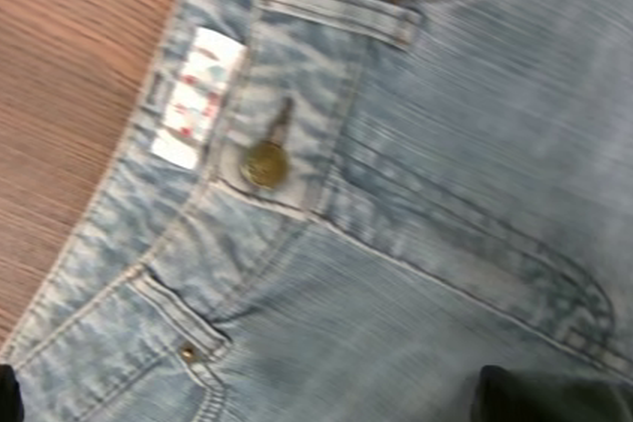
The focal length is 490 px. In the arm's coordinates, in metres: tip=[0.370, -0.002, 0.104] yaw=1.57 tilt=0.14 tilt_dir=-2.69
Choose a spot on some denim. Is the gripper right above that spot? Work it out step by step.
Denim: at (487, 228)
Spot straight below the gripper: (265, 210)
Error right in the picture ≈ 0.093 m
Error up in the picture ≈ -0.005 m
Picture right, in the arm's axes = (cos(yaw), sin(yaw)) = (cos(1.57), sin(1.57)) = (0.001, 1.000)
Picture up, in the arm's axes = (-sin(yaw), cos(yaw)) = (-1.000, 0.001)
Move = error right × picture right + error up × picture up = 0.093 × (0.001, 1.000) + (-0.005) × (-1.000, 0.001) = (0.005, 0.093) m
Target = tip + move = (0.370, -0.002) + (0.005, 0.093) = (0.375, 0.091) m
Length of the move = √(0.005² + 0.093²) = 0.093 m
Lined up (within 0.02 m)? 0.093 ≥ 0.02, so no
